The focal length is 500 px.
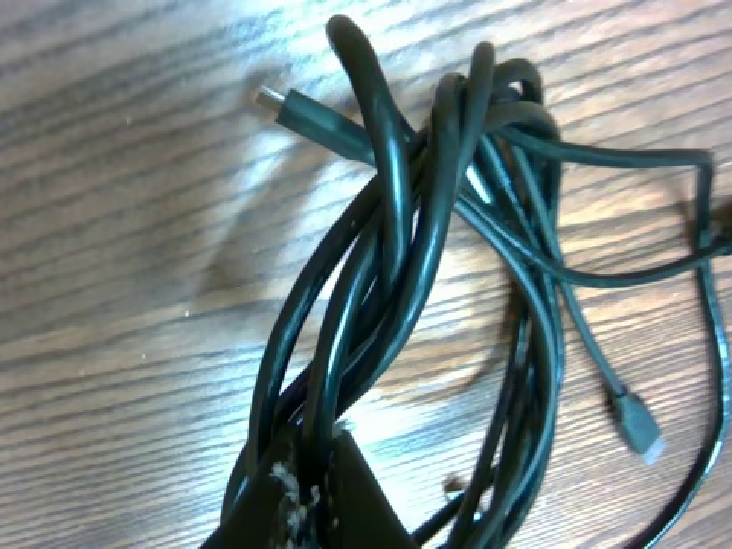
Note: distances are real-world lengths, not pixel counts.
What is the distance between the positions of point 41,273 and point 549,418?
170 mm

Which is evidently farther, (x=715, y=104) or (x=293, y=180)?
(x=715, y=104)

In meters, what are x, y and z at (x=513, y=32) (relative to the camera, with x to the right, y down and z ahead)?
(0.043, -0.072, 0.151)

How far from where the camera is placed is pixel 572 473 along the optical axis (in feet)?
0.730

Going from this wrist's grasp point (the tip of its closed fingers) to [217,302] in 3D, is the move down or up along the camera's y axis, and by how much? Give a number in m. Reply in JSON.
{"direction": "up", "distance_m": 0.025}

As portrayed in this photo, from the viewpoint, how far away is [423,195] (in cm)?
9.1

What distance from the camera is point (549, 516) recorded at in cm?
22.8

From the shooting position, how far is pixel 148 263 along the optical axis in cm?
14.1

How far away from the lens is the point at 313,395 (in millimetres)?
89

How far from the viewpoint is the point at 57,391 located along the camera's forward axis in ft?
0.475

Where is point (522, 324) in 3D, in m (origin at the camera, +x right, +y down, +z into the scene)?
(0.056, 0.018, 0.183)

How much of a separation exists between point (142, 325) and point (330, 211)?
6.7cm

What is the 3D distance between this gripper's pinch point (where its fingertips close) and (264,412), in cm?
1.3

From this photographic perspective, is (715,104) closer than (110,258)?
No

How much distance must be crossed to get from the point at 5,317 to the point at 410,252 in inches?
4.76

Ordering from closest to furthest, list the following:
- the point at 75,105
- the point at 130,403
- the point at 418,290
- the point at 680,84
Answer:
the point at 418,290, the point at 75,105, the point at 130,403, the point at 680,84

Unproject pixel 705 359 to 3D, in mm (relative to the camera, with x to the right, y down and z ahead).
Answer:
(144, 36, 222)

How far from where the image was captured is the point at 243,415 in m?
0.166

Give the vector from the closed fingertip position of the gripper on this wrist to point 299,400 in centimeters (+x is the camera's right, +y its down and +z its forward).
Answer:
(-0.5, -0.8, 0.6)

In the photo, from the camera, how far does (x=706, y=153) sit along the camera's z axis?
0.183 m

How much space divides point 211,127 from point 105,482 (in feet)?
0.402

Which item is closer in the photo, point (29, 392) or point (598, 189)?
point (29, 392)

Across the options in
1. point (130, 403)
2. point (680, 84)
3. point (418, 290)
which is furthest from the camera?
point (680, 84)

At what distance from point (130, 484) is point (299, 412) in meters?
0.101

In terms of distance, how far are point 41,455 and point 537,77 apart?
0.193 meters

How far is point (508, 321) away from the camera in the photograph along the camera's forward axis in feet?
0.609

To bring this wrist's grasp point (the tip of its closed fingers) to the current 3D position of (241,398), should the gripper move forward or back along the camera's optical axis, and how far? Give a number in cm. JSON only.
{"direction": "forward", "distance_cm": 6.9}
